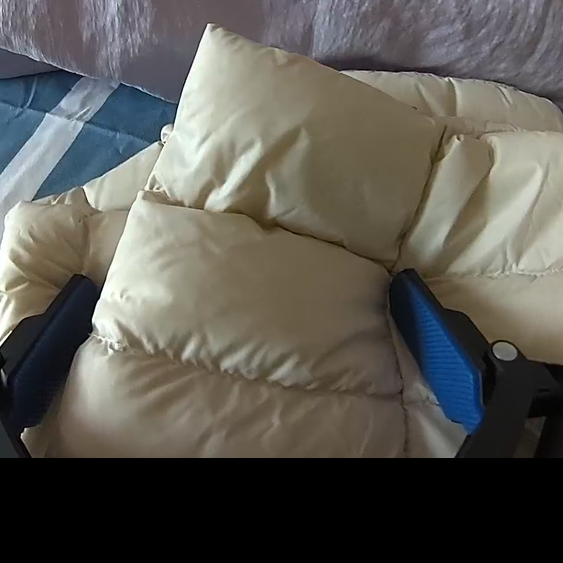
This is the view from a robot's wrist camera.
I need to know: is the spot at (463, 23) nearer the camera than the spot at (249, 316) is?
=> No.
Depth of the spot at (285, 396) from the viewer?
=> Roughly 7.5 cm.
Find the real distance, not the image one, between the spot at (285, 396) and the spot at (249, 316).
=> Roughly 2.0 cm.
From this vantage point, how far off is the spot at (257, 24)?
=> Roughly 13.0 cm.
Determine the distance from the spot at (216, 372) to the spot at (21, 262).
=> Roughly 6.9 cm.
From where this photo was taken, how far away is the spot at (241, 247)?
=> Roughly 8.6 cm.
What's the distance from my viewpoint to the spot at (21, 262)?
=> Roughly 9.0 cm.
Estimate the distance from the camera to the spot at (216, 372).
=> Roughly 7.5 cm.
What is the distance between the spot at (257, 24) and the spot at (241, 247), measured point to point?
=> Roughly 9.8 cm.
